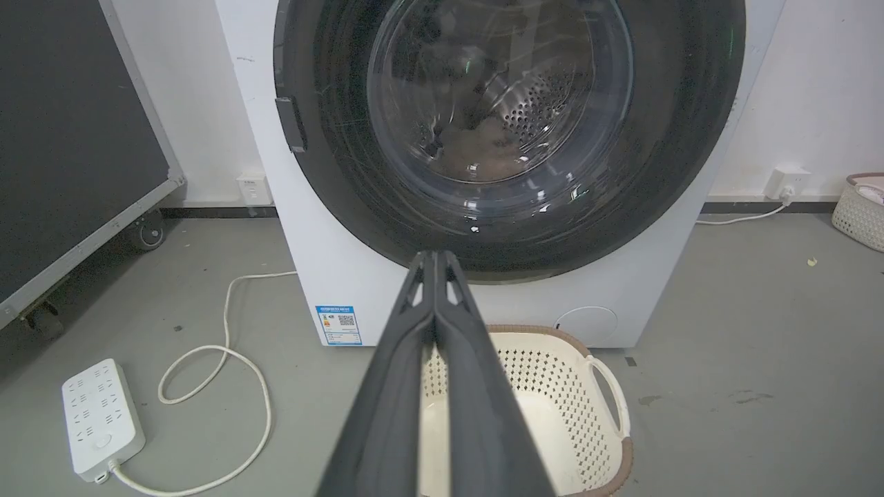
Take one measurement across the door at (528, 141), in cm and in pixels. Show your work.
Physical size ≈ 48.9 cm
Edge pixels: (286, 141), (716, 141)
Size in the image = 716 − 286 = 430 px
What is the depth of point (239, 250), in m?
1.017
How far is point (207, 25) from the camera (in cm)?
84.5
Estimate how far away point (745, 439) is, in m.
0.531
